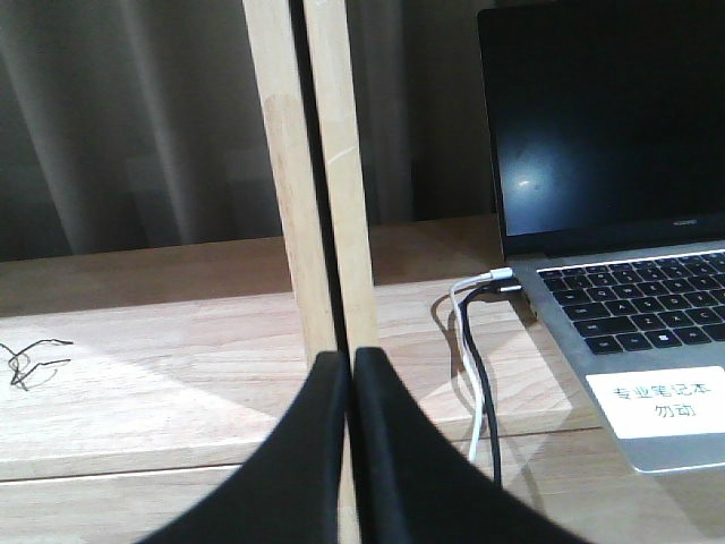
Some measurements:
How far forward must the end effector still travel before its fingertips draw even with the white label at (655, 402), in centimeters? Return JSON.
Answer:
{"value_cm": 15.6}
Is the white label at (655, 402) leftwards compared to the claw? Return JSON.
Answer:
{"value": false}
